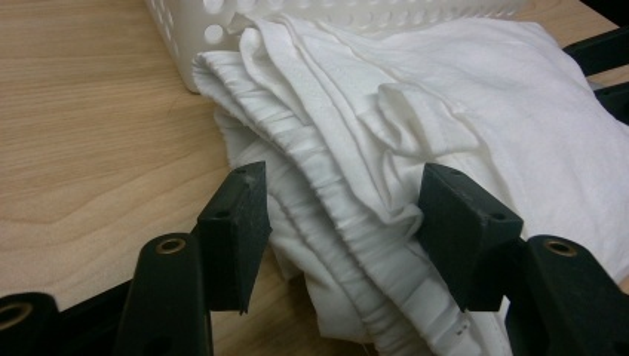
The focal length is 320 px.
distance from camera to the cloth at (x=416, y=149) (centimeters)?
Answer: 10.1 centimeters from the camera.
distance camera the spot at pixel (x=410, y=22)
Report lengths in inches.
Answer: About 8.0 inches from the camera.
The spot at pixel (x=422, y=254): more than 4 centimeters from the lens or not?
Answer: Yes
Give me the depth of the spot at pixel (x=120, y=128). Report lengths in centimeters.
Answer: 15.3 centimeters.
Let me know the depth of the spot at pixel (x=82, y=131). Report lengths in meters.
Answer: It's roughly 0.148 meters from the lens.
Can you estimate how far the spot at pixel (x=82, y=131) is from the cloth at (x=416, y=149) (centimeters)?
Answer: Estimated: 14.8 centimeters.
